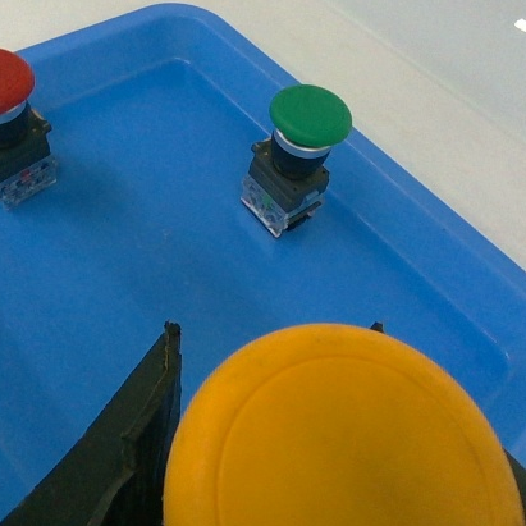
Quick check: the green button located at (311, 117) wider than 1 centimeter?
yes
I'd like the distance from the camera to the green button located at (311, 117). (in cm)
23.2 centimeters or so.
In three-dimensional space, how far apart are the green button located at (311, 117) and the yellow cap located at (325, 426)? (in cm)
Around 18.8 centimeters, point to point.
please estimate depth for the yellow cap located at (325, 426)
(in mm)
62 millimeters or so.
